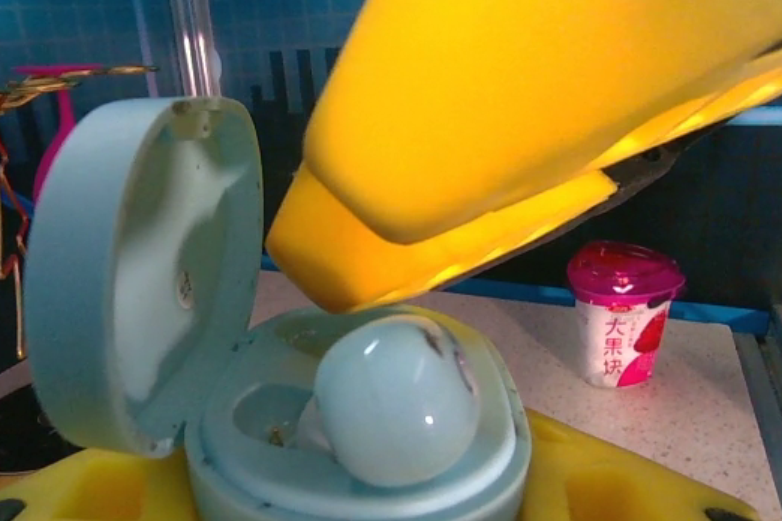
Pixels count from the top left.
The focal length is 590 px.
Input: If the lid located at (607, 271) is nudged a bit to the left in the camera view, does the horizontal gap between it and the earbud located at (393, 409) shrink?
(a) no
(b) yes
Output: b
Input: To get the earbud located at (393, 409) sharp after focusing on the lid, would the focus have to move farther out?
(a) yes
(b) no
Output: b
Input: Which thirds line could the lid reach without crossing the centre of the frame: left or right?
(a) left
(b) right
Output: b
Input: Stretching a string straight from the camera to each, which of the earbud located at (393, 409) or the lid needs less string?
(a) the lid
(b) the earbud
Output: b
